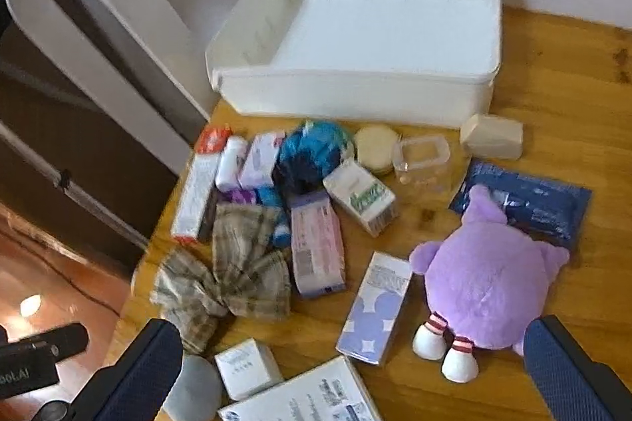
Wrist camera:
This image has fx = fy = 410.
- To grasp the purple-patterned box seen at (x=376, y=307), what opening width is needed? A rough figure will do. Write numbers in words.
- Three centimetres
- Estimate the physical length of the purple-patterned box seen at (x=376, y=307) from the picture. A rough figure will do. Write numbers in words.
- Eight centimetres
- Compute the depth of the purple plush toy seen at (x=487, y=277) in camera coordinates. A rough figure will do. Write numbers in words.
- Twenty-seven centimetres
